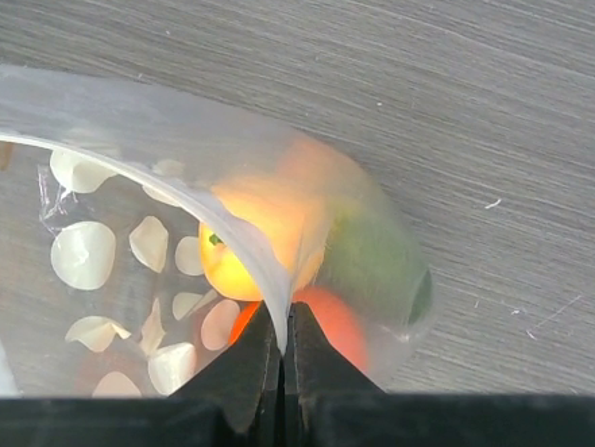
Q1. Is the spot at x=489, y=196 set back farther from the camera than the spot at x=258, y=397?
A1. yep

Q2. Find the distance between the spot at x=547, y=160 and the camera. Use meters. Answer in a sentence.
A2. The depth is 0.363 metres.

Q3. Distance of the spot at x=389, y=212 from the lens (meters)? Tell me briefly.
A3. 0.355 metres or so.

